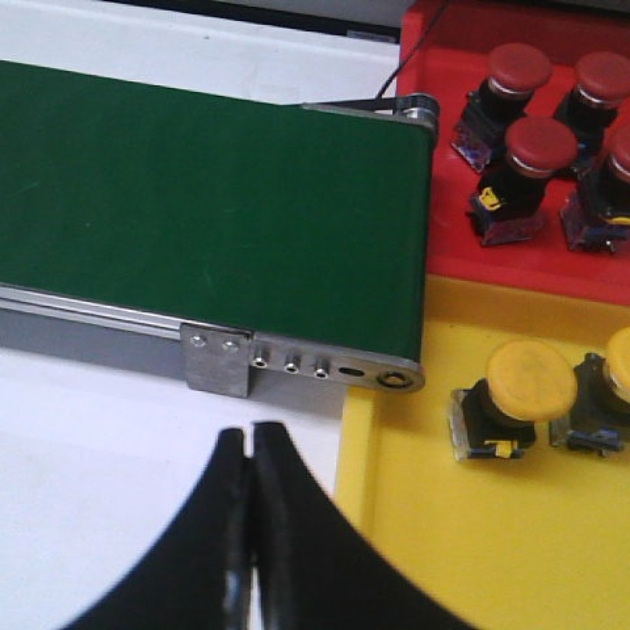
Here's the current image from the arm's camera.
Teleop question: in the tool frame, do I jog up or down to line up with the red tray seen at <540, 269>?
In the gripper's frame, the vertical direction toward the red tray seen at <540, 269> is down.
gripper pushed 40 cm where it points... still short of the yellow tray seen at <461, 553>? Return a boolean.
False
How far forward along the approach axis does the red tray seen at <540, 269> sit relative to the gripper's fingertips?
Looks like 11.2 in.
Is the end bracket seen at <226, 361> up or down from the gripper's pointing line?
The gripper should go down.
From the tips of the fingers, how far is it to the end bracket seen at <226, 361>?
approx 8.0 in
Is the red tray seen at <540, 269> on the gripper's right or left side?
right
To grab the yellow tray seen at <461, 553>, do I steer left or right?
Confirmed: right.
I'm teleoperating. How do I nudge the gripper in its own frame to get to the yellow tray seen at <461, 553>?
Move the gripper 3.9 in right, 6.0 in down and 6.0 in forward.
